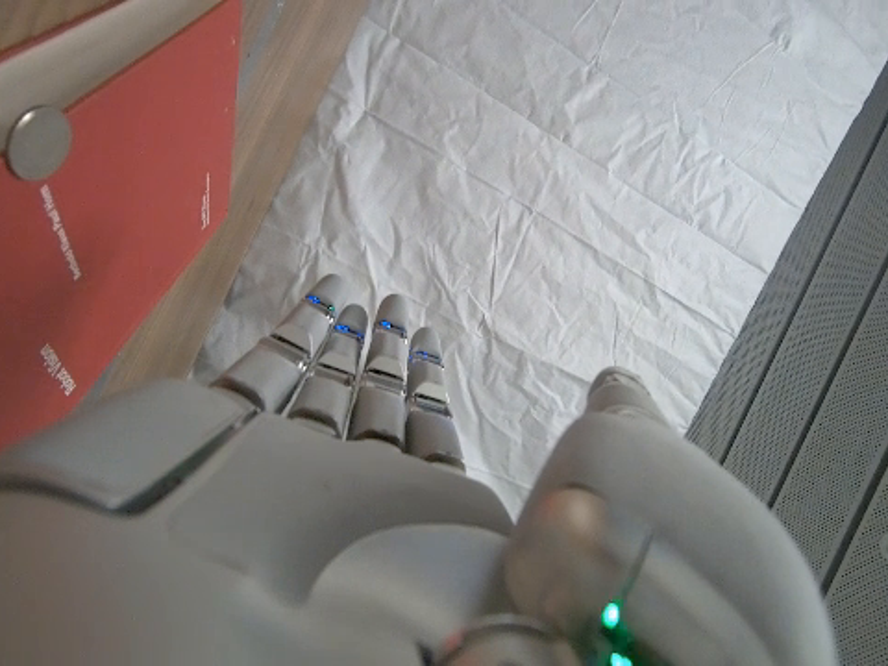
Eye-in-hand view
the small silver coin @ <37, 141> how wide
I need it in mm. Roughly is fine.
24 mm
Can you measure the red notebook @ <24, 317> to the small silver coin @ <37, 141>?
A) 20 mm
B) 136 mm
C) 72 mm
D) 38 mm
C
Which one is deeper in the image, the red notebook @ <24, 317> or the small silver coin @ <37, 141>?
A) the small silver coin
B) the red notebook
B
